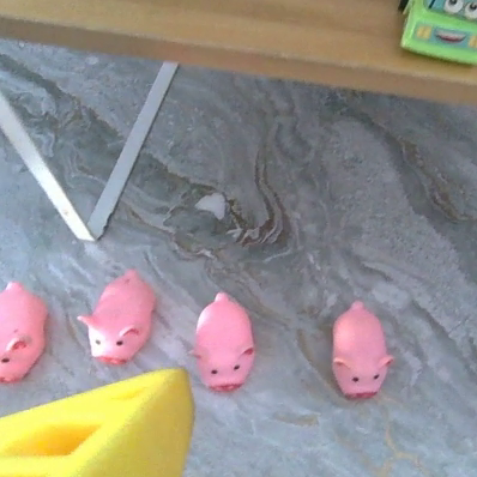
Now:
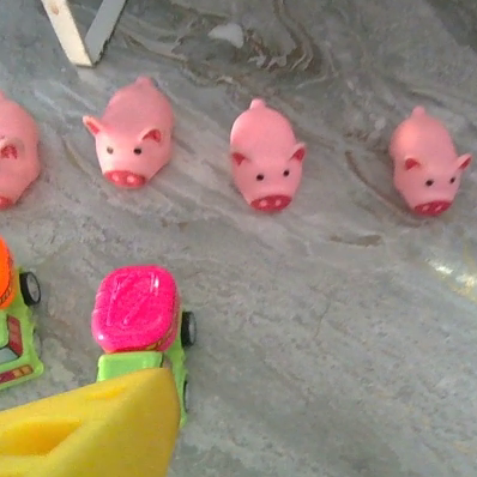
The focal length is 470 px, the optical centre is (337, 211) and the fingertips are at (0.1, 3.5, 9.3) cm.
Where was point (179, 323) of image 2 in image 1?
out of view
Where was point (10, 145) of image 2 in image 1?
[20, 341]
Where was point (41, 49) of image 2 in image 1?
[58, 221]
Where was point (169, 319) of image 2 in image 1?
out of view
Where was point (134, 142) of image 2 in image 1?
[117, 337]
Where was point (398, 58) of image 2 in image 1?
[358, 229]
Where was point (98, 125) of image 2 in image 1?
[91, 320]
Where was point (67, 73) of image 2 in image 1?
[76, 246]
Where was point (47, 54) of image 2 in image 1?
[62, 226]
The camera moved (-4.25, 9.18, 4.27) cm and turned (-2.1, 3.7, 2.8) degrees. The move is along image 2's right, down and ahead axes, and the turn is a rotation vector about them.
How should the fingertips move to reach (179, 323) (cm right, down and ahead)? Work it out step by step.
In image 1: out of view, so can't triangulate
Depth by eye ≈ 16.5 cm
Right of the camera = (x - centre x) × depth / focal length = (179 - 337) × 16.5 / 470 = -5.5 cm
Down from the camera = (y - centre y) × depth / focal length = (323 - 211) × 16.5 / 470 = 3.9 cm
From the fingertips = (right, down, depth) - fingertips = (-5.5, 3.9, 16.5) - (0.1, 3.5, 9.3) = (-5.6, 0.4, 7.2) cm
Between the fingers? no
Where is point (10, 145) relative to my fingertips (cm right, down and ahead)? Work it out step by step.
In image 1: (20, 341)
Lens distortion: small
Corrected for the turn = (20, 341) rotated by (2.1, -3.7, -2.8) degrees = (-16, 345)
Shift in y = 345 - 145 = 200 px
Pixels from centre = 345 - 211 = 134 px
Depth = (focal length × move down - pixels from centre × move ahead) / shift = (470 × 9.18 - 134 × 4.27) / 200 = (4314.6 - 572.18) / 200 = 3742.42 / 200 = 18.7 cm
Right of the camera ≈ -13.2 cm
Down from the camera ≈ -2.7 cm
From the fingertips = (right, down, depth) - fingertips = (-13.2, -2.7, 18.7) - (0.1, 3.5, 9.3) = (-13.3, -6.2, 9.4) cm
Between the fingers? no
